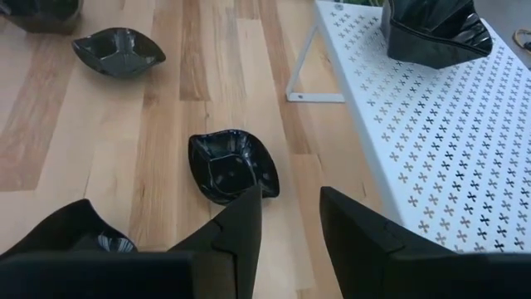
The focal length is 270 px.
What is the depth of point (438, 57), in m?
0.230
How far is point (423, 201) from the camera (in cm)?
17.2
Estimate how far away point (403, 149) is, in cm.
19.2
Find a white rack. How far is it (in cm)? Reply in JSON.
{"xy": [431, 142], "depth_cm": 20.1}
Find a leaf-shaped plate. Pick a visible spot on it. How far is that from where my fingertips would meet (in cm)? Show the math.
Where the fingertips would meet: pixel (291, 196), depth ~ 10.9 cm
Leaf-shaped plate: pixel (231, 165), depth ~ 28.9 cm
Ahead = object depth - fingertip depth = 28.9 - 10.9 = 18.0 cm
Right of the fingertips ~ -4.6 cm
Down from the fingertips ~ -0.2 cm
Distance = sqrt(ahead**2 + right**2 + down**2) = sqrt(18.0**2 + (-4.6)**2 + (-0.2)**2) = 18.6 cm
